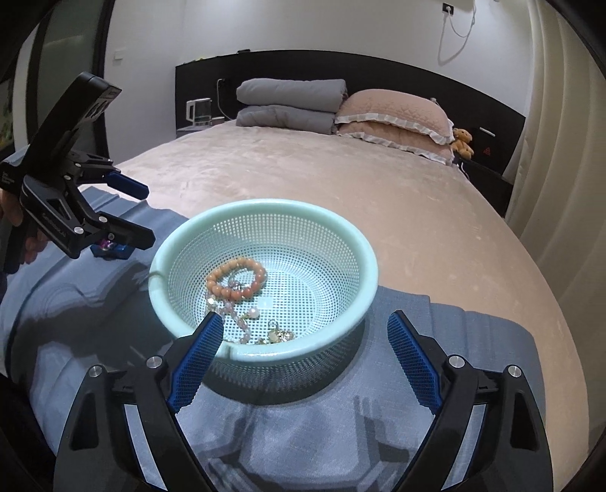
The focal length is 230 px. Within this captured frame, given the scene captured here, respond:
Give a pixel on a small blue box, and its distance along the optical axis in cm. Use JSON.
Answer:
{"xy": [112, 248], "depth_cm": 26.0}

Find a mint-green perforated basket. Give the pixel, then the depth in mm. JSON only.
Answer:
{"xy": [265, 204], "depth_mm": 270}

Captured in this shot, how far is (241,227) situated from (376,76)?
1.50m

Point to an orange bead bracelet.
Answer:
(216, 282)

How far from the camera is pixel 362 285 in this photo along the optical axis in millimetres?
174

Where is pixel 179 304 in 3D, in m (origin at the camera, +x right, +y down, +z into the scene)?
(-0.109, 0.047, 0.186)

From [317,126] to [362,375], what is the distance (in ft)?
3.91

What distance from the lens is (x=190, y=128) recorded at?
55.86 inches

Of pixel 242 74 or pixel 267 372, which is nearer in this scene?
pixel 267 372

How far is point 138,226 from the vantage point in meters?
0.15

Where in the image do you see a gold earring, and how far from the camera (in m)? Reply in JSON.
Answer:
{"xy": [280, 335], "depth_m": 0.209}

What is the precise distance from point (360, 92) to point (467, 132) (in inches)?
29.28

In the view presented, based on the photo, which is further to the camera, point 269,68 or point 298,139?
point 269,68

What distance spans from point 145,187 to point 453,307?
1.315 ft

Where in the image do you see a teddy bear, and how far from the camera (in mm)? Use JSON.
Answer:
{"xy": [463, 141], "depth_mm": 1087}

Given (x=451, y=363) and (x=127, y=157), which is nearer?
(x=451, y=363)

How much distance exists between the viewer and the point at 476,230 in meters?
0.43

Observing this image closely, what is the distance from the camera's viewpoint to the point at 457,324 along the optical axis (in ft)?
0.74

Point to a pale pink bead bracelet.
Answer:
(237, 316)

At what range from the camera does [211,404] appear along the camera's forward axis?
0.15 meters

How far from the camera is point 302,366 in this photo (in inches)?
7.52

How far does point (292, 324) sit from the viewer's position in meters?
0.22

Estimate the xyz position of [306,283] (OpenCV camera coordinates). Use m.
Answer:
(0.006, 0.036, 0.266)
